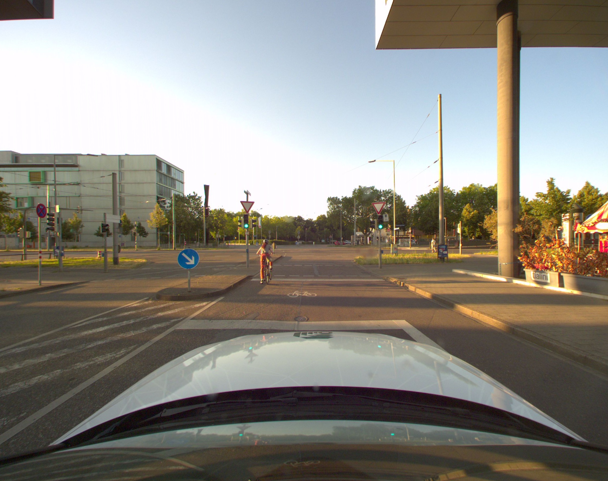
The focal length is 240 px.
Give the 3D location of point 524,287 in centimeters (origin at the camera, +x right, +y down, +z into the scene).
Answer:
(659, 138, 696)

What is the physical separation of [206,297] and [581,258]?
10.0 meters

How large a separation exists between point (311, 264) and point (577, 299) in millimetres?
12457

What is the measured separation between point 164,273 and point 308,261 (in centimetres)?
953

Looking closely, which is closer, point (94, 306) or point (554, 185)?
point (94, 306)

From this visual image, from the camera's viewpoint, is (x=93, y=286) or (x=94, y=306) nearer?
(x=94, y=306)

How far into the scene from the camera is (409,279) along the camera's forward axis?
900 centimetres

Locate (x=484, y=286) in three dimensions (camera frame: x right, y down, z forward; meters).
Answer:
(5.60, 1.40, 7.25)

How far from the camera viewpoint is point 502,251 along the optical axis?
30.2 feet

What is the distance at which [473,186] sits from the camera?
66.3 metres

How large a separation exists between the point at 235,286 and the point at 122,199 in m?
80.3

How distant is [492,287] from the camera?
23.0 feet

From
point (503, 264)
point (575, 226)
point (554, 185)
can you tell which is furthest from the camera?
point (554, 185)

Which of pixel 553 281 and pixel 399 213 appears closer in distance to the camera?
pixel 553 281

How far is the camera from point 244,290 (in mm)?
7789

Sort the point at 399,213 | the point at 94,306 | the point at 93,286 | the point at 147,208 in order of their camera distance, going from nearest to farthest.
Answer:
the point at 94,306 < the point at 93,286 < the point at 399,213 < the point at 147,208

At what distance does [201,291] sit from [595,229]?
12.0 m

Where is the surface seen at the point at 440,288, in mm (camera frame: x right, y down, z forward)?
(4207, 1446, 7221)

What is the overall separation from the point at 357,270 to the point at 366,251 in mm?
18085

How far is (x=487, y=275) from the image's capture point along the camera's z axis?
9.16 m

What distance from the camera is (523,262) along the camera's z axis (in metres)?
7.45

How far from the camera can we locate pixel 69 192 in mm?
70366

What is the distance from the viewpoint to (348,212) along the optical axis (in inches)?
2511
